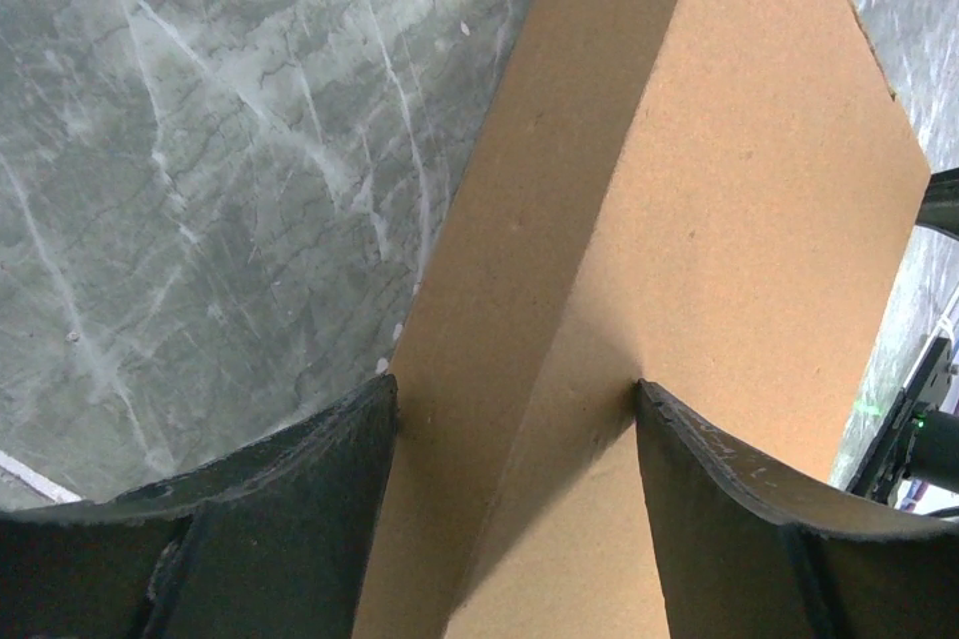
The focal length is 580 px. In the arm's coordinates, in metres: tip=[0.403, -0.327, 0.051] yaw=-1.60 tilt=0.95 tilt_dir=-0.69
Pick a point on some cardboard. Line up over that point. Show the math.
Cardboard: pixel (670, 249)
Going straight down, the gripper lands at: (514, 390)
Error right in the image ≈ 0.027 m
Error up in the image ≈ 0.037 m
Image right, in the arm's axes = (cos(yaw), sin(yaw)) = (cos(-1.60), sin(-1.60)) = (-0.029, -1.000)
Image up, in the arm's axes = (-sin(yaw), cos(yaw)) = (1.000, -0.029)
Move = error right * image right + error up * image up = 0.027 * (-0.029, -1.000) + 0.037 * (1.000, -0.029) = (0.036, -0.028) m
Target = tip + move = (0.403, -0.327) + (0.036, -0.028) = (0.439, -0.355) m
Distance to move = sqrt(0.036^2 + (-0.028)^2) = 0.046 m
Lined up already (within 0.02 m)? 0.046 >= 0.02, so no
